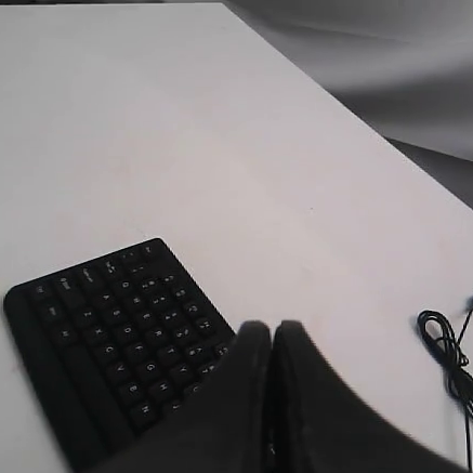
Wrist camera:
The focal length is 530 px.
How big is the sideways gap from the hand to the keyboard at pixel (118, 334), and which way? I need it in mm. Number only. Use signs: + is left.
+111
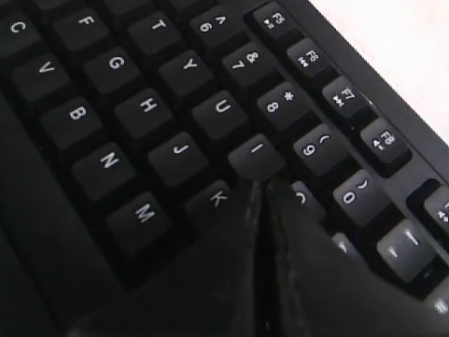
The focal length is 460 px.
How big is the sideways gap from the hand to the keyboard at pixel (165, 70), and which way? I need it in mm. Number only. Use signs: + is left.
+31
